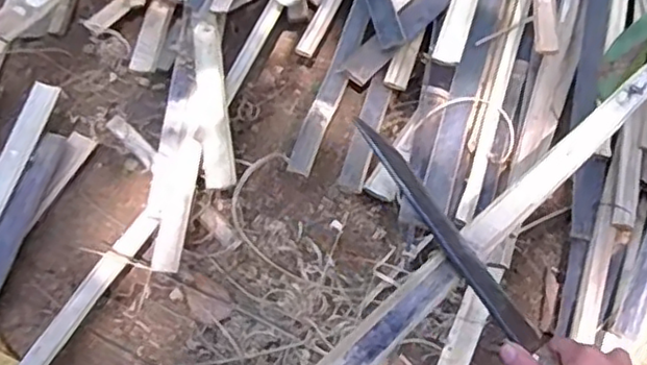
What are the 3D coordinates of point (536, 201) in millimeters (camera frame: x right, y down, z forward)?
(189, 17, 586)

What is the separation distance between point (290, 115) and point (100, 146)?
0.807 feet

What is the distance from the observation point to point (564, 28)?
90.3 cm

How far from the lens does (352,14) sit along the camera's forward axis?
956 millimetres

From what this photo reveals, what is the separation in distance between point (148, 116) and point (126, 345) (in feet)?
0.998

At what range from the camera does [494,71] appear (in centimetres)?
87.2

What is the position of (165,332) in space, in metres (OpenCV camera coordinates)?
(-0.185, 0.179, 0.813)

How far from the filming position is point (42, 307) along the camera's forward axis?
2.763 ft

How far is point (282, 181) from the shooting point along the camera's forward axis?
0.879 meters

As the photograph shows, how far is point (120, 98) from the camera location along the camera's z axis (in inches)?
37.35

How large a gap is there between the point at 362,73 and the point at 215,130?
203mm

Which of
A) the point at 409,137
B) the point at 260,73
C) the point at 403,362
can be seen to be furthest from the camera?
the point at 260,73

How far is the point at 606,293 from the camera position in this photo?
75.2cm

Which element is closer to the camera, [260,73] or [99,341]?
[99,341]

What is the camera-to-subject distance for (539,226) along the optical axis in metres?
0.816

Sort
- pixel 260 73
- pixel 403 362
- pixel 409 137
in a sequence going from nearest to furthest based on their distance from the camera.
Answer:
pixel 403 362 → pixel 409 137 → pixel 260 73

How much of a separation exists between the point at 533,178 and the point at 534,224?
22.7 centimetres

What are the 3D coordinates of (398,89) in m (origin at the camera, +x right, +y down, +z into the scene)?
(0.100, -0.120, 0.890)

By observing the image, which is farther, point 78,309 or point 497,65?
point 497,65

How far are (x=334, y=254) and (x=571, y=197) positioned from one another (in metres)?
0.299

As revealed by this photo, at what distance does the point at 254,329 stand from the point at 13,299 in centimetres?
30.0

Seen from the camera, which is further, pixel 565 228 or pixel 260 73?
pixel 260 73

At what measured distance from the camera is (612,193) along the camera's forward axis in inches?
31.46
